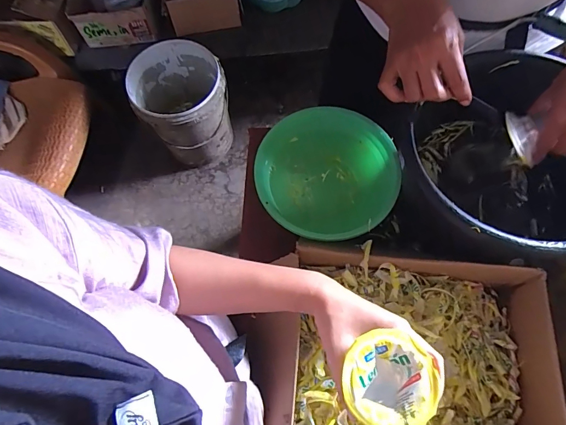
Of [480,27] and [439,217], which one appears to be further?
[439,217]

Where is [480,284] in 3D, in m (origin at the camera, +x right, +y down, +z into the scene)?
(0.307, 0.112, 0.561)

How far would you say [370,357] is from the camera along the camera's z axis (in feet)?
0.951

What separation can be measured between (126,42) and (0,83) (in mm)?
447

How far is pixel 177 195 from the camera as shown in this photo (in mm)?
1396

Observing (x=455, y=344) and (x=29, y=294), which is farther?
(x=455, y=344)

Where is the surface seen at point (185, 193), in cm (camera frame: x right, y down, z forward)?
(-37.7, -7.3, 140.0)

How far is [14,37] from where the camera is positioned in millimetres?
1130

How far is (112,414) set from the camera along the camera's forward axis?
0.190 m

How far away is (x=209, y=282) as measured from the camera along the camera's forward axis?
1.143 feet

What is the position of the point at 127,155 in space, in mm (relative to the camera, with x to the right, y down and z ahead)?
(-582, -214, 1350)

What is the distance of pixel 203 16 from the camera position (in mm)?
1207

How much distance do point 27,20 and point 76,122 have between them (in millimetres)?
330

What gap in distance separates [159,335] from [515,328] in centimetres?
50.8

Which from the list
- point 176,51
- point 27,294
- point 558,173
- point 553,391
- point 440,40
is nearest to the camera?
point 27,294

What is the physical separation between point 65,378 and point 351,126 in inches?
22.08

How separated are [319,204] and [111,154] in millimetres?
1000

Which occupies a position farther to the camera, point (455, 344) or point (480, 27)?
point (455, 344)

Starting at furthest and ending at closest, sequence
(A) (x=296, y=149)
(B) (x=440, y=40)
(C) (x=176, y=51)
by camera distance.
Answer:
(C) (x=176, y=51)
(A) (x=296, y=149)
(B) (x=440, y=40)

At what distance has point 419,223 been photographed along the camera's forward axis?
613 mm

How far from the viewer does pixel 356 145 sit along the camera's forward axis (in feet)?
2.196

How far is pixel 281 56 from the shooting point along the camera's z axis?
4.513ft

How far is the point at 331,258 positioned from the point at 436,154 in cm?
23.9
